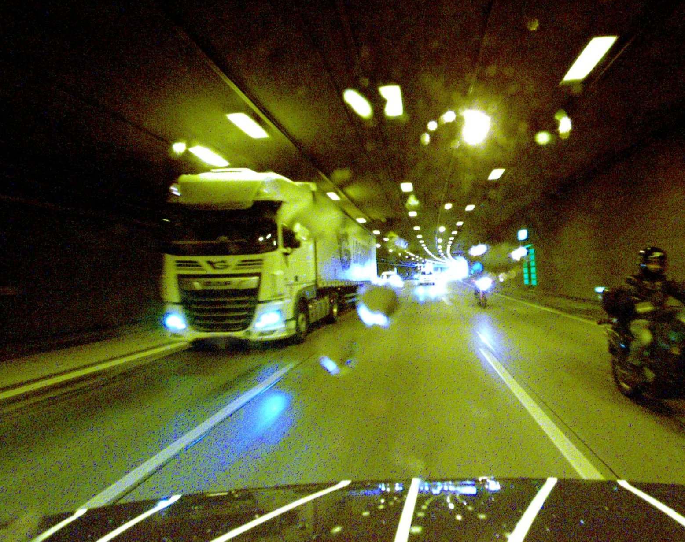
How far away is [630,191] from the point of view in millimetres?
10522

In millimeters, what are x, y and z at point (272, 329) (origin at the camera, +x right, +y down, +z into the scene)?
(-1323, 1180, 8498)

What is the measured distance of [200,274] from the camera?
8691 millimetres

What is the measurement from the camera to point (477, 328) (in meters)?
10.9

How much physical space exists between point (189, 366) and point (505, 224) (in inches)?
1007

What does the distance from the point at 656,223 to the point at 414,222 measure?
18.1 meters

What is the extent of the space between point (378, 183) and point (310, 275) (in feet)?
19.9

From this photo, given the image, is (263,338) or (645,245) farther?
(645,245)

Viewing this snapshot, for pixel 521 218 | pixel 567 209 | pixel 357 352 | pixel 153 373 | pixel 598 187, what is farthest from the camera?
pixel 521 218

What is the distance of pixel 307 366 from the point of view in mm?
7662

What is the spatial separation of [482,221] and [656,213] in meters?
19.6

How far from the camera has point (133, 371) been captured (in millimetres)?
8397

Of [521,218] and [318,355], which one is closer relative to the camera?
[318,355]

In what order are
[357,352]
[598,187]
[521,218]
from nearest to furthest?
[357,352]
[598,187]
[521,218]

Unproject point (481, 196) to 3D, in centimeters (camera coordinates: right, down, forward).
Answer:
(683, -360, 1859)

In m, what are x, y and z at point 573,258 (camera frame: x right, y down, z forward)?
(9.69, -0.54, 15.29)

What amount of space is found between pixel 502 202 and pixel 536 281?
4.89 meters

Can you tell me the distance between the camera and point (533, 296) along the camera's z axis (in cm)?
1990

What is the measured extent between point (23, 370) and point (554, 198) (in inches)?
714

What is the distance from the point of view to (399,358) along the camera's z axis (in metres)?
7.76

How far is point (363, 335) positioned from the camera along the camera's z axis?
1092 cm

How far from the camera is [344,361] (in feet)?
25.8

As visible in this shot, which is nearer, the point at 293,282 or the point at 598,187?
the point at 293,282
